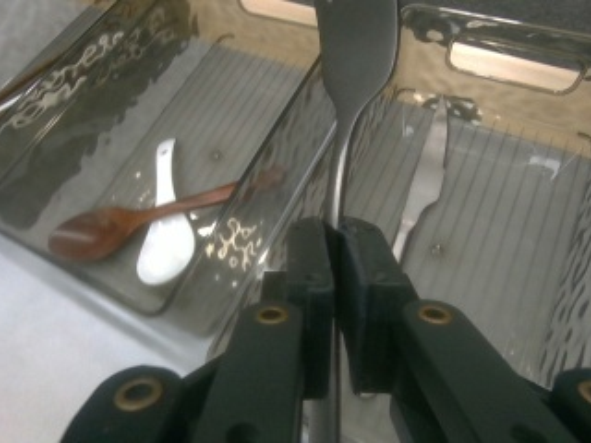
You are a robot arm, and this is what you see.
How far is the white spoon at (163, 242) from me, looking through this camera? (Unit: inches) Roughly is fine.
11 inches

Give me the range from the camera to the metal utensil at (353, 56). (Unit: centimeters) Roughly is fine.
11 centimeters

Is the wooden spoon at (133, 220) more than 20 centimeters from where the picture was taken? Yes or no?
yes

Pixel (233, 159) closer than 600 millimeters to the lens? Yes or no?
yes

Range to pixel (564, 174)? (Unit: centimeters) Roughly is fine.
28 centimeters

